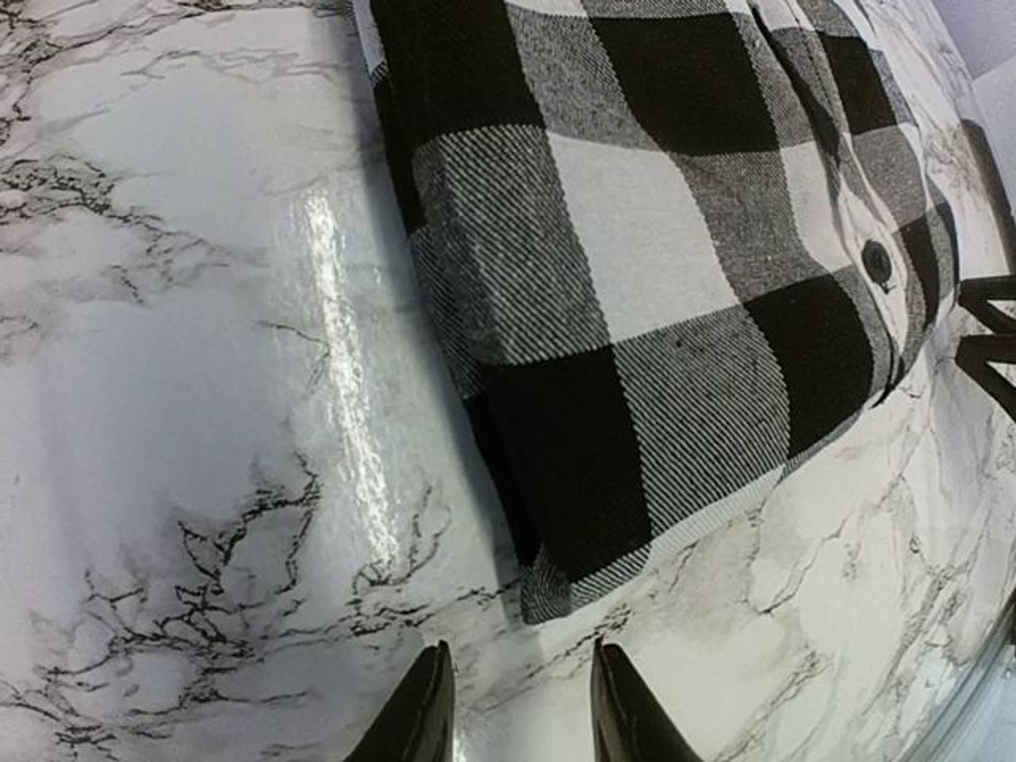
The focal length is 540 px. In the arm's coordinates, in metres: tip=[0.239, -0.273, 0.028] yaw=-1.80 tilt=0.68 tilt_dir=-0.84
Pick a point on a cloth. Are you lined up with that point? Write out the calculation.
Cloth: at (678, 221)
Where the gripper would land if lowered straight down: (485, 638)
Error right in the picture ≈ 0.033 m
Error up in the picture ≈ 0.089 m
Picture right, in the arm's axes = (cos(yaw), sin(yaw)) = (cos(-1.80), sin(-1.80)) = (-0.227, -0.974)
Picture up, in the arm's axes = (-sin(yaw), cos(yaw)) = (0.974, -0.227)
Move = error right * picture right + error up * picture up = 0.033 * (-0.227, -0.974) + 0.089 * (0.974, -0.227) = (0.079, -0.052) m
Target = tip + move = (0.239, -0.273) + (0.079, -0.052) = (0.318, -0.325) m
Length of the move = sqrt(0.079^2 + (-0.052)^2) = 0.095 m
Lined up (within 0.02 m)? 0.095 >= 0.02, so no
